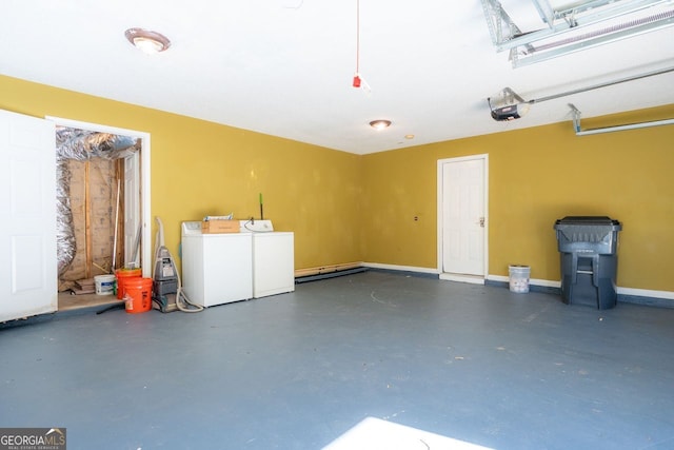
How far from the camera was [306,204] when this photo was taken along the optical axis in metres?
6.38

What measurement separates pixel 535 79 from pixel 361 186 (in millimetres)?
4289

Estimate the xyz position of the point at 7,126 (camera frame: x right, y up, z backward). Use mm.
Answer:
(-3175, 945, -3277)

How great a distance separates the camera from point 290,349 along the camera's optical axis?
2840 millimetres

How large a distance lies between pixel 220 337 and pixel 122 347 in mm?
789

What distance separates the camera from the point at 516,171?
5.42 m

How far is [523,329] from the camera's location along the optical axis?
335cm

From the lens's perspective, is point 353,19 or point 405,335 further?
point 405,335

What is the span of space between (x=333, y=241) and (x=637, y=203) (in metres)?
4.74

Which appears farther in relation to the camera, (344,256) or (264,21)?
(344,256)

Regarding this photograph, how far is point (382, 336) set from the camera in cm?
314

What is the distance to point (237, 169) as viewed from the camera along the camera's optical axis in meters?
5.29

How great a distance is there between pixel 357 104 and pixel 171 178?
266 centimetres

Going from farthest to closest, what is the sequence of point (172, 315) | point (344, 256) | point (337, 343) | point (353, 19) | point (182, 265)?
point (344, 256), point (182, 265), point (172, 315), point (337, 343), point (353, 19)

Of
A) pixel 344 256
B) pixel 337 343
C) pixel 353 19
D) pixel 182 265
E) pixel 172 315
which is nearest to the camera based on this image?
pixel 353 19

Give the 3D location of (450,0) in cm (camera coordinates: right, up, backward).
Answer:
(75, 149, -226)

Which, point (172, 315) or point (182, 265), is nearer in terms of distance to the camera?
point (172, 315)

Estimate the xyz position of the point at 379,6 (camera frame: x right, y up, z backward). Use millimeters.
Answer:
(289, 1478, -2303)

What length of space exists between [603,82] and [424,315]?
3138mm

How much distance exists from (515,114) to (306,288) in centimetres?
380

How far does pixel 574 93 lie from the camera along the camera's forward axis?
3842mm

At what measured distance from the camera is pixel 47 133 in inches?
141

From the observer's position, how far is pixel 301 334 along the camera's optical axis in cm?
321
